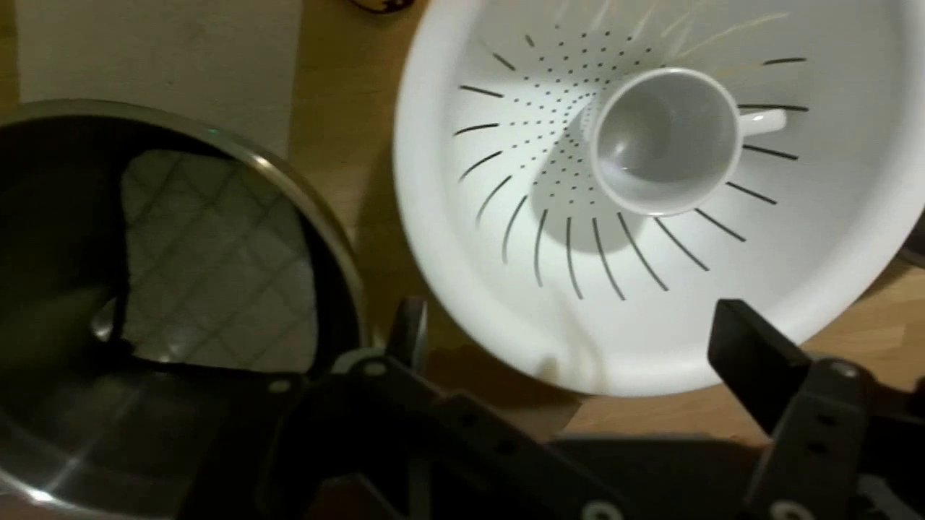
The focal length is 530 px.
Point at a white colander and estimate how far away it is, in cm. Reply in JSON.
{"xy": [579, 284], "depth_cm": 36.4}
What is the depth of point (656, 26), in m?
0.357
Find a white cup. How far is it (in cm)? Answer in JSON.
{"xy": [666, 128], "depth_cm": 37.4}
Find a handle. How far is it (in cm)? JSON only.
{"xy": [766, 121], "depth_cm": 31.5}
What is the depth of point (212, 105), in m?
0.372
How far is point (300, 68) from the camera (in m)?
0.367
